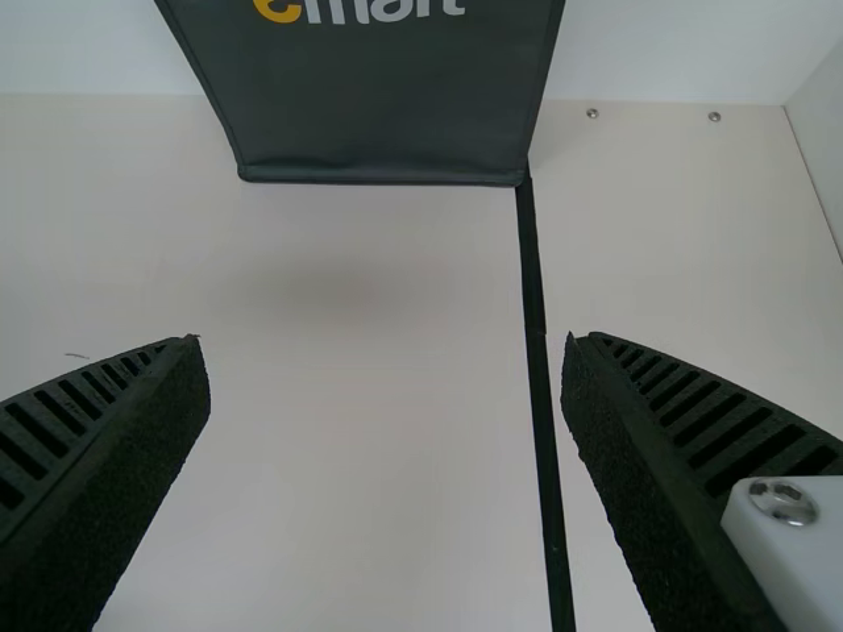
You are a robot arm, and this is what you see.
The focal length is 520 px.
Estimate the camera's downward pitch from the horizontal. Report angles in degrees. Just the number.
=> 65
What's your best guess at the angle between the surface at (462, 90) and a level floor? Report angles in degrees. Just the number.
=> 87
